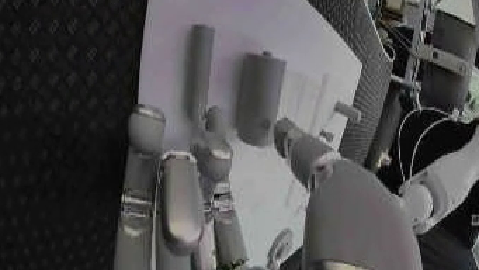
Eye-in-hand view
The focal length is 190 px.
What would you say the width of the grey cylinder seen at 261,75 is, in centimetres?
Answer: To fit around the grey cylinder seen at 261,75, the fingers should spread 3.2 cm.
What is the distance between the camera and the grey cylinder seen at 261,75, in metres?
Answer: The range from the camera to the grey cylinder seen at 261,75 is 0.137 m.
